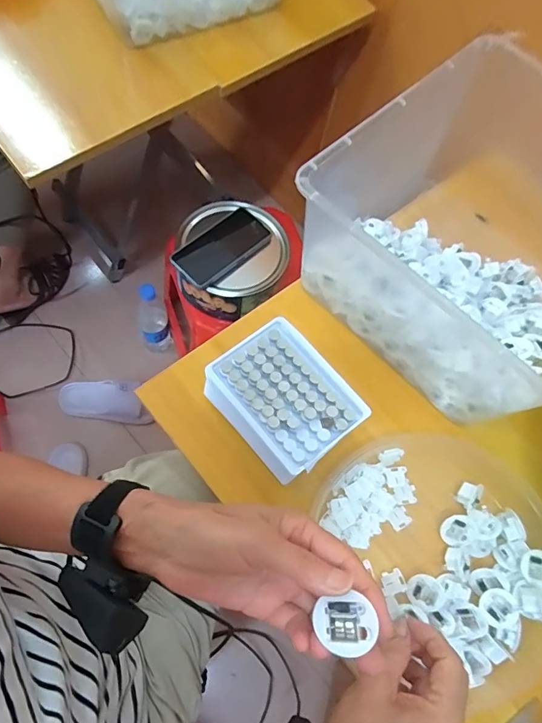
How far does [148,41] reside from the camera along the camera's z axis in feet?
2.24

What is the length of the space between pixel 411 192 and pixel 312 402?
35.1 centimetres

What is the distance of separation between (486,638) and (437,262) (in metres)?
0.39

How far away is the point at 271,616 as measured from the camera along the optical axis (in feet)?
0.78

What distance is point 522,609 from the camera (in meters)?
0.37

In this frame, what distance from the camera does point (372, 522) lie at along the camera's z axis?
0.41 meters

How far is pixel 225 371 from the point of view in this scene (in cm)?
40.6

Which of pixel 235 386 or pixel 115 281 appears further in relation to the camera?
pixel 115 281

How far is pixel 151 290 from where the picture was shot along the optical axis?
0.86m

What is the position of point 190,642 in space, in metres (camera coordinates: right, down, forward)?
(-0.087, 0.309, 0.422)

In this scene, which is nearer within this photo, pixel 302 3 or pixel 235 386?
pixel 235 386

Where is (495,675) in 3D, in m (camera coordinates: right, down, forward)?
(0.194, 0.275, 0.354)

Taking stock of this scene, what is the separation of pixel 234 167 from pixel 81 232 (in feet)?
1.39

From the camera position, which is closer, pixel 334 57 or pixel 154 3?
pixel 154 3

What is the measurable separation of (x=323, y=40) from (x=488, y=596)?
79.5 centimetres

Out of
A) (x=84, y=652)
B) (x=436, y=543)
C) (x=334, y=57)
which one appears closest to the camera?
(x=84, y=652)

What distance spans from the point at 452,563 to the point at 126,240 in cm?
103.7

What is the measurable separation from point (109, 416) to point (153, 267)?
39.5 centimetres

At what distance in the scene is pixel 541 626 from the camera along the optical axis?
1.231 feet

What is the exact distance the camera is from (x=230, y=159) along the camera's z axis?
1.17 metres

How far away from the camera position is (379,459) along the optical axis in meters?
0.44

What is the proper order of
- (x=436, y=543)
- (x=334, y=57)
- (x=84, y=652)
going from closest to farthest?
(x=84, y=652) < (x=436, y=543) < (x=334, y=57)

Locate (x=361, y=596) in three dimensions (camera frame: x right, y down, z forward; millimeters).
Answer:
(47, 125, 215)
